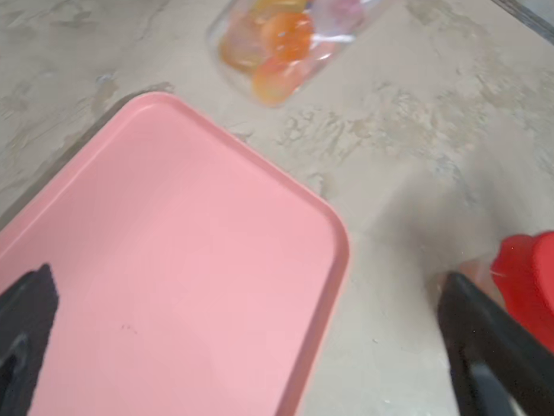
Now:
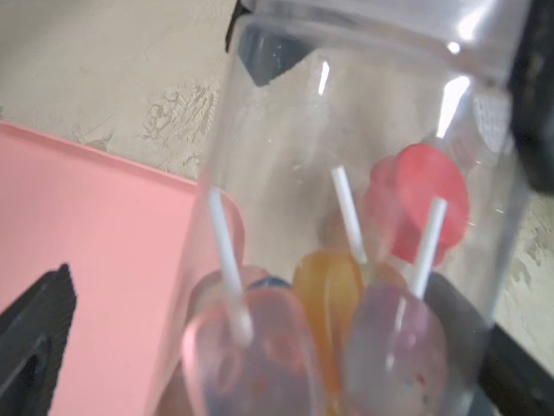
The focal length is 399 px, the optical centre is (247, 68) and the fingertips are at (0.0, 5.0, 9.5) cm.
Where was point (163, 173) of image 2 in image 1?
[290, 178]
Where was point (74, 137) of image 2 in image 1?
[223, 125]
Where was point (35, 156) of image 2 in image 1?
[192, 131]
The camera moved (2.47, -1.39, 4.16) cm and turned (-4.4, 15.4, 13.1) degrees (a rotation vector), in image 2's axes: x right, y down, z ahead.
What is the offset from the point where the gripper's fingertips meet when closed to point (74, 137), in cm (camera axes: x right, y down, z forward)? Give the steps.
In image 1: (223, 125)
Lens distortion: small
Corrected for the turn = (223, 125) rotated by (4.4, -15.4, -13.1) degrees = (123, 113)
Disparity in x = 123 - 74 = 49 px
Pixels from centre = 123 - 247 = -124 px
Depth = (focal length · move right - pixels from centre · move ahead) / disparity = (399 · 2.47 - (-124) · 4.16) / 49 = (985.53 - (-515.84)) / 49 = 1501.37 / 49 = 30.6 cm
Right of the camera ≈ -13.3 cm
Down from the camera ≈ 4.9 cm
From the fingertips = (right, down, depth) - fingertips = (-13.3, 4.9, 30.6) - (0.0, 5.0, 9.5) = (-13.3, -0.1, 21.1) cm
If I closed now, would that point be between the fingertips? no
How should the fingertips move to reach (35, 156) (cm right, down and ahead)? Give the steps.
In image 1: (192, 131)
Lens distortion: small
Corrected for the turn = (192, 131) rotated by (4.4, -15.4, -13.1) degrees = (92, 128)
Disparity in x = 92 - 35 = 57 px
Pixels from centre = 92 - 247 = -155 px
Depth = (focal length · move right - pixels from centre · move ahead) / disparity = (399 · 2.47 - (-155) · 4.16) / 57 = (985.53 - (-644.8)) / 57 = 1630.33 / 57 = 28.6 cm
Right of the camera ≈ -15.2 cm
Down from the camera ≈ 5.9 cm
From the fingertips = (right, down, depth) - fingertips = (-15.2, 5.9, 28.6) - (0.0, 5.0, 9.5) = (-15.2, 0.9, 19.1) cm
If I closed now, would that point be between the fingertips? no
